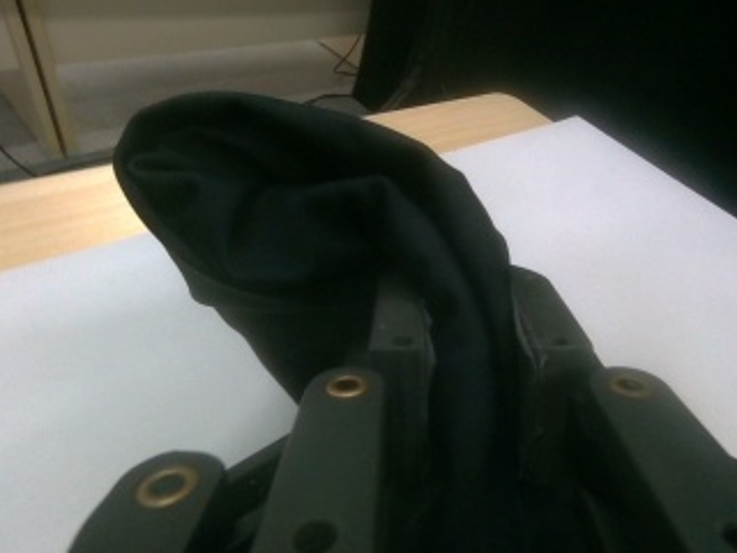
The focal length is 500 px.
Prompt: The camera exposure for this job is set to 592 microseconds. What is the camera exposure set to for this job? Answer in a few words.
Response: 592 microseconds

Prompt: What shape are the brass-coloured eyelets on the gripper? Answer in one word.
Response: Round

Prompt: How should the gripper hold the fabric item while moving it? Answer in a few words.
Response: Firmly, without snagging or tearing it.

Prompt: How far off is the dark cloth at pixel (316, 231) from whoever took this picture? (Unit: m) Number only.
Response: 0.11

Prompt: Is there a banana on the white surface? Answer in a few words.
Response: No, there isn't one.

